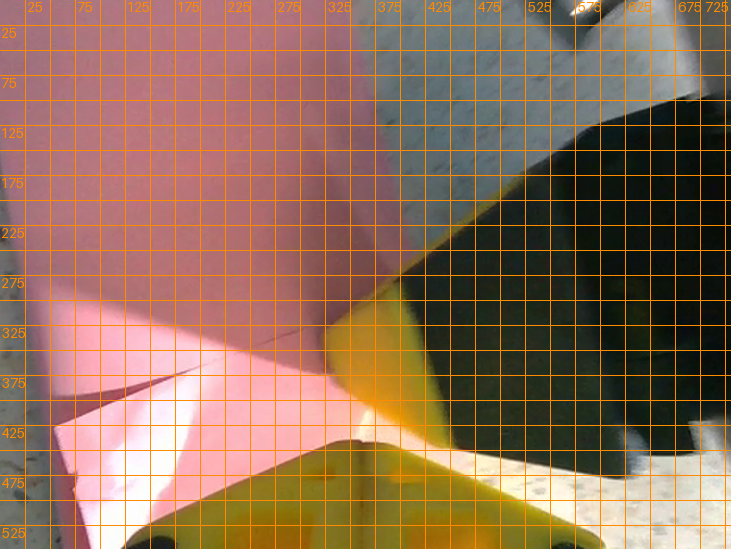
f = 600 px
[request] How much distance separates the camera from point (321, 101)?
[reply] 165 mm
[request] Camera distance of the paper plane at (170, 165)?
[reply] 143 mm
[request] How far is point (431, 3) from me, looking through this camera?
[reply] 190 mm
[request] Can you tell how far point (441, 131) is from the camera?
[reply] 181 mm
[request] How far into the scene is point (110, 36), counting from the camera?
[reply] 142 mm
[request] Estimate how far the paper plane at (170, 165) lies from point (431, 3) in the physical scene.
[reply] 103 mm
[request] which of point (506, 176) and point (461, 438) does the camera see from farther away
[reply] Point (506, 176)
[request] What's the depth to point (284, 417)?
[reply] 143 mm
